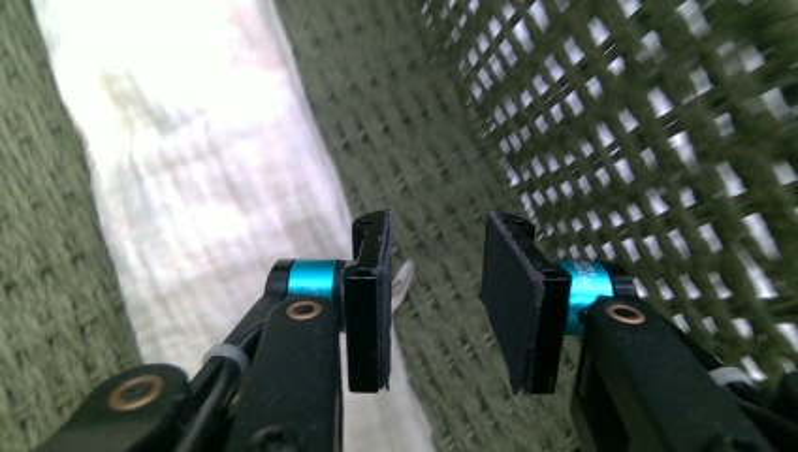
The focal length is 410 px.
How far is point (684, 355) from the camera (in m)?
0.061
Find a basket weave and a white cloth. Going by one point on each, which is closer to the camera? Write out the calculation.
Basket weave: at (591, 113), depth ≈ 12.6 cm
White cloth: at (221, 198), depth ≈ 15.5 cm
Comparison: 12.6 < 15.5
Closer: basket weave
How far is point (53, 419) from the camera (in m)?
0.133
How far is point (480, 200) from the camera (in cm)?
17.8
